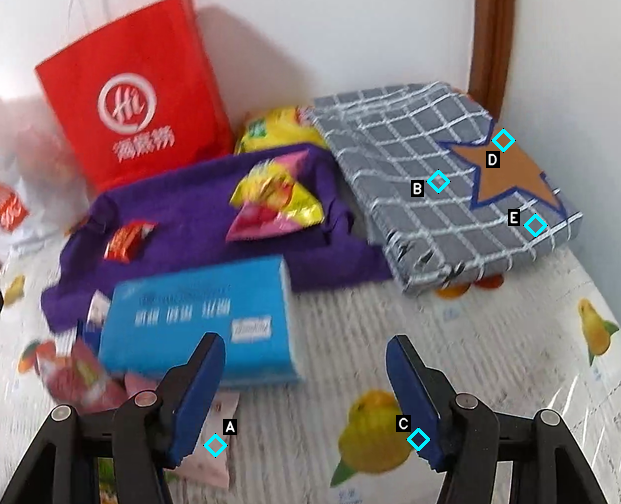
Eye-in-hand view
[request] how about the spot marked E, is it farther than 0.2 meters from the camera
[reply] yes
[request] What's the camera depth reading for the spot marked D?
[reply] It's roughly 0.342 meters from the lens.
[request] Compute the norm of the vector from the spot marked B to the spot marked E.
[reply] Roughly 0.124 meters in a straight line.
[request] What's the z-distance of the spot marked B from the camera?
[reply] The depth is 0.327 meters.
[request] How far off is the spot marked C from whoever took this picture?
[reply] Its depth is about 0.072 meters.
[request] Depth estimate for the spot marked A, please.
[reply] 0.187 meters.
